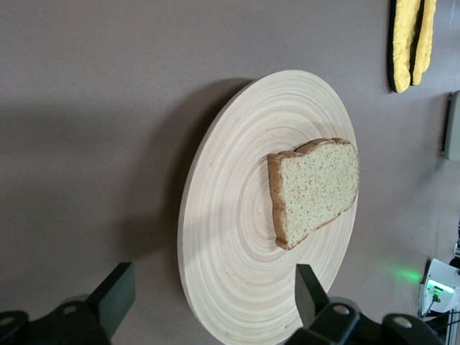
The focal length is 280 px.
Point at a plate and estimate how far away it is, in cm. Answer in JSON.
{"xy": [237, 277], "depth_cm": 28.8}
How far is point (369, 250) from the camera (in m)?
0.611
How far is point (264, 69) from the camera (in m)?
0.314
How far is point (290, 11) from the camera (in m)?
0.330
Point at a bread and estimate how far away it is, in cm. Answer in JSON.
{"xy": [313, 179], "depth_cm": 33.5}
